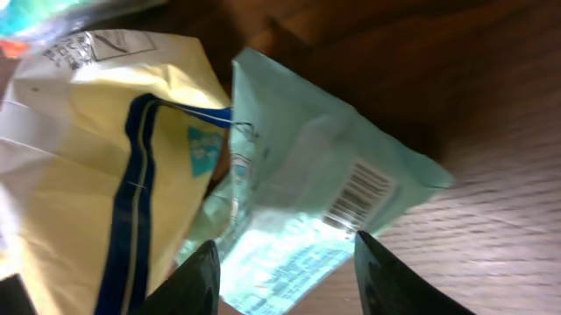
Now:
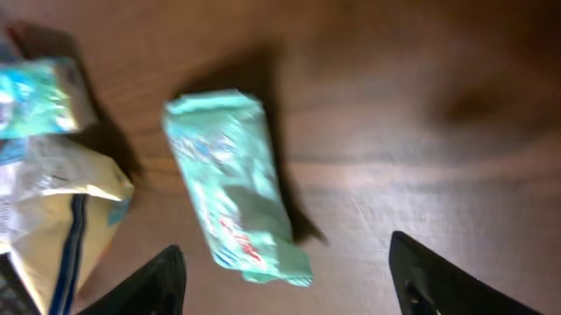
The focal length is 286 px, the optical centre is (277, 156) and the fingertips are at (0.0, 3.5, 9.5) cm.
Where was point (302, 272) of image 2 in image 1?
out of view
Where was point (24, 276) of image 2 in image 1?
[18, 254]
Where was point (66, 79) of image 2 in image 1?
out of view
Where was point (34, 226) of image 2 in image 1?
[54, 140]
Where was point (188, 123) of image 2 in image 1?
out of view
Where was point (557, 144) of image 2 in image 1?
out of view
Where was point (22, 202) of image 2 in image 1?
[28, 83]
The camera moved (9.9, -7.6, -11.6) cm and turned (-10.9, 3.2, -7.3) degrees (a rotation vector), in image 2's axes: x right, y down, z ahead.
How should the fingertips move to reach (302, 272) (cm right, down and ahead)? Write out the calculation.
Match in image 1: out of view, so can't triangulate
Estimated depth ≈ 16.1 cm
Right of the camera = (x - centre x) · depth / focal length = (302 - 277) · 16.1 / 286 = 1.4 cm
Down from the camera = (y - centre y) · depth / focal length = (272 - 156) · 16.1 / 286 = 6.5 cm
Offset = (right, down, depth) - fingertips = (1.4, 6.5, 16.1) - (0.0, 3.5, 9.5) = (1.4, 3.0, 6.6) cm
Between the fingers? no
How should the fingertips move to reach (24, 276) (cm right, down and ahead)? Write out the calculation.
Match in image 1: (18, 254)
Lens distortion: small
Without the rotation = (18, 254) rotated by (10.9, -3.2, 7.3) degrees = (-10, 165)
Parallax in y = 165 - 276 = -111 px
Pixels from centre = 165 - 156 = 9 px
Depth = (focal length · move down - pixels from centre · move ahead) / parallax = (286 · (-7.6) - 9 · (-11.6)) / (-111) = (-2173.6 - (-104.4)) / (-111) = -2069.2 / (-111) = 18.6 cm
Right of the camera ≈ -16.7 cm
Down from the camera ≈ 8.0 cm
Offset = (right, down, depth) - fingertips = (-16.7, 8.0, 18.6) - (0.0, 3.5, 9.5) = (-16.7, 4.5, 9.1) cm
Between the fingers? no
